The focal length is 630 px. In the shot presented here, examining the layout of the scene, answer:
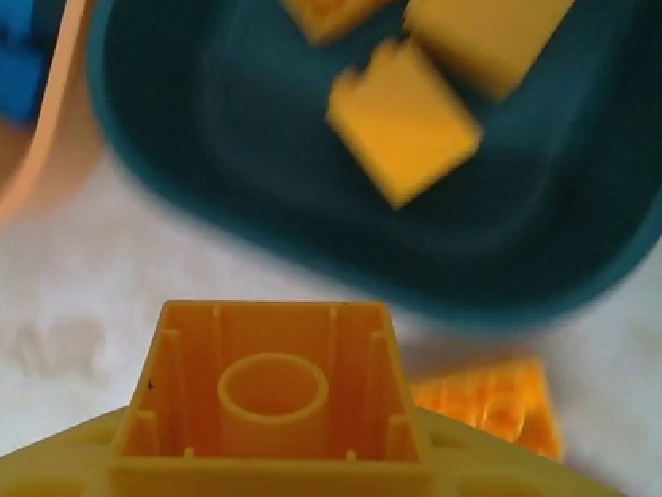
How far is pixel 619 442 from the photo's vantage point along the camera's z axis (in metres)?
0.233

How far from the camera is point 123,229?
9.53 inches

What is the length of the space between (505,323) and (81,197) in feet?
0.553

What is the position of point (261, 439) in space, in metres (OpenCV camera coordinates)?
(-0.009, 0.023, 0.077)

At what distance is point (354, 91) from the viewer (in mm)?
198

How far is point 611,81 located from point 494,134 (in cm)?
4.1

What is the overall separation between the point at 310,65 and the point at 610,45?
0.104 m

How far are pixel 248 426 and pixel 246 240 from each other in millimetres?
100

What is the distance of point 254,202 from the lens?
21.5 cm

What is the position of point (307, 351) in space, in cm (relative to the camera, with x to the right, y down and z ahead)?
(-0.4, 1.5, 9.3)

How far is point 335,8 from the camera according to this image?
209 mm

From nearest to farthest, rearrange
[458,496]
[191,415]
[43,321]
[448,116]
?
[458,496] < [191,415] < [448,116] < [43,321]

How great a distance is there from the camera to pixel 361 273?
0.173 meters

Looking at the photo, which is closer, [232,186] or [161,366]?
[161,366]

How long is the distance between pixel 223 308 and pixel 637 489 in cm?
20.4

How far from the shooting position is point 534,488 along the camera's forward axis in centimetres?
7.0

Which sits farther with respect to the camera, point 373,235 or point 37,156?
point 373,235

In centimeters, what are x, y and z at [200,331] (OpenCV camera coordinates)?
(-1.8, 1.2, 8.8)

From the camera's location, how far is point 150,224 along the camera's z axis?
0.791 feet

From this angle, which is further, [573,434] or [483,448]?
[573,434]

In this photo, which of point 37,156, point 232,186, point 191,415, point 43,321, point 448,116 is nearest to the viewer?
point 191,415

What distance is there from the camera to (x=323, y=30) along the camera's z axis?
20.8 cm

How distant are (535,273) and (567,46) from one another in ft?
0.278
